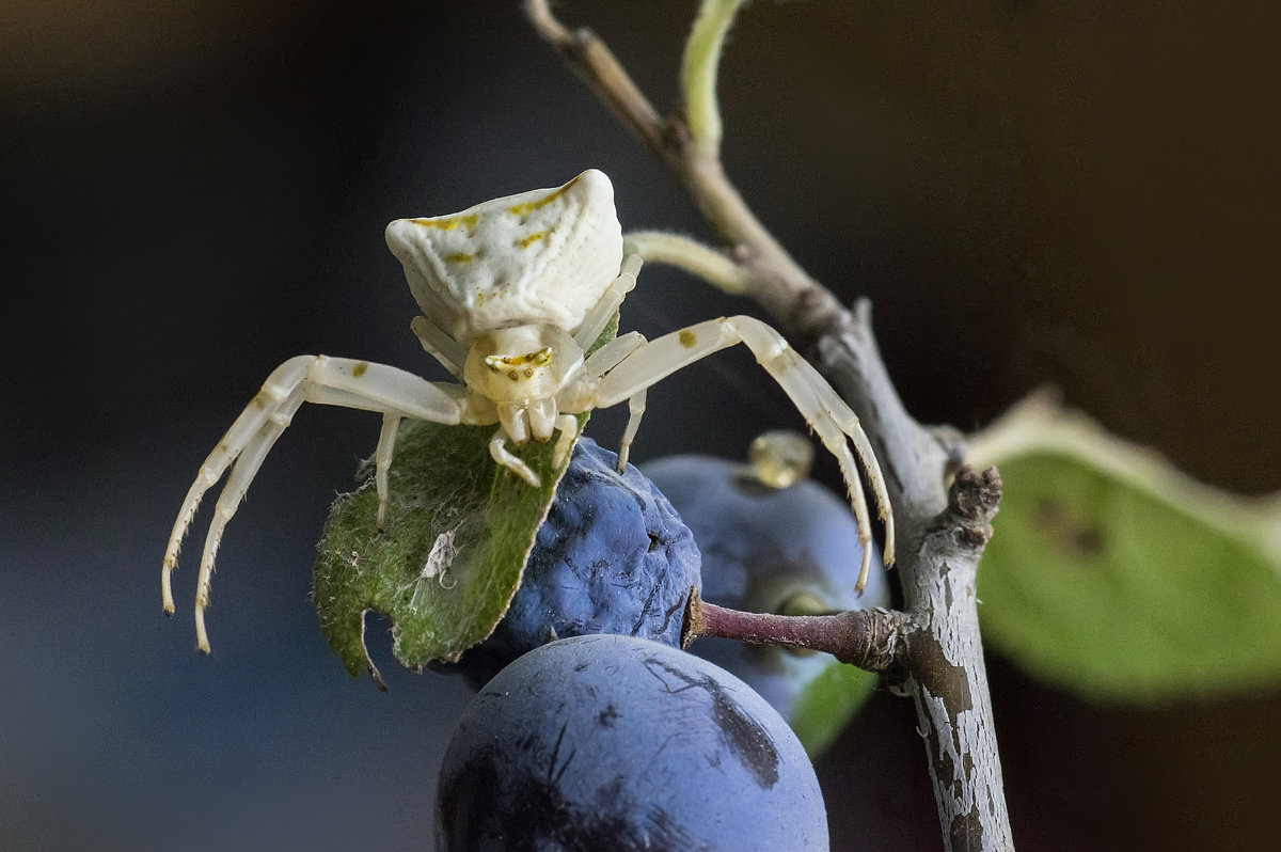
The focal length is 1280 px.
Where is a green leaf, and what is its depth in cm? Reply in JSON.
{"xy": [421, 526], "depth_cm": 3.7}
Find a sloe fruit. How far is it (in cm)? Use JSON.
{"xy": [598, 566], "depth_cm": 3.6}
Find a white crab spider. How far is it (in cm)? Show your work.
Pixel: (515, 353)
Opposite edges: (223, 436), (771, 328)
Size in the image = √((771 - 223)² + (436 - 328)²) = 559 px
Actual size ≈ 1.7 cm
Distance from the camera = focal length · actual size / size in the image = 1280 · 1.7 / 559 = 3.9 cm
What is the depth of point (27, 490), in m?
0.056
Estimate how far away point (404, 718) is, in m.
0.051
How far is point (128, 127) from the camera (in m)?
0.058
